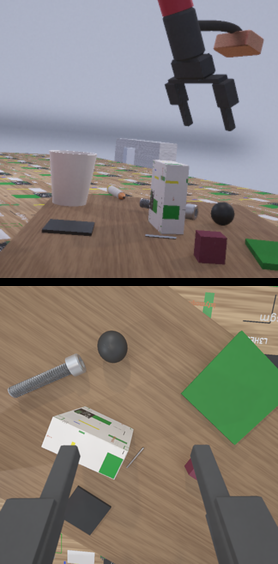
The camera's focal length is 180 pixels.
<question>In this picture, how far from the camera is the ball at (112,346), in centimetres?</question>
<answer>20.7 centimeters</answer>
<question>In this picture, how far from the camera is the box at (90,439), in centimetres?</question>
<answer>16.8 centimeters</answer>
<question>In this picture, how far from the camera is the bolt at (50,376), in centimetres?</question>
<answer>23.1 centimeters</answer>
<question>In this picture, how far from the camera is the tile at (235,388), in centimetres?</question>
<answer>24.0 centimeters</answer>
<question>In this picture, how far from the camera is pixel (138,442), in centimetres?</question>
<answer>26.6 centimeters</answer>
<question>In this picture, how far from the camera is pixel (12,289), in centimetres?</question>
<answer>23.0 centimeters</answer>
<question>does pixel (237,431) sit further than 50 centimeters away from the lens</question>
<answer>nope</answer>
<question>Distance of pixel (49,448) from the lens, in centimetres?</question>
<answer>17.1 centimeters</answer>
